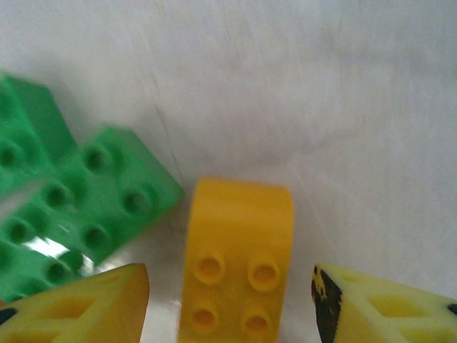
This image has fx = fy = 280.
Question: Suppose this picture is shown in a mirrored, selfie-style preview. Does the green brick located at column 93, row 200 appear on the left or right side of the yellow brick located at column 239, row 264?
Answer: right

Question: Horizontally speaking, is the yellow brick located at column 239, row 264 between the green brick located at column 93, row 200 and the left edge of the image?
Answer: no

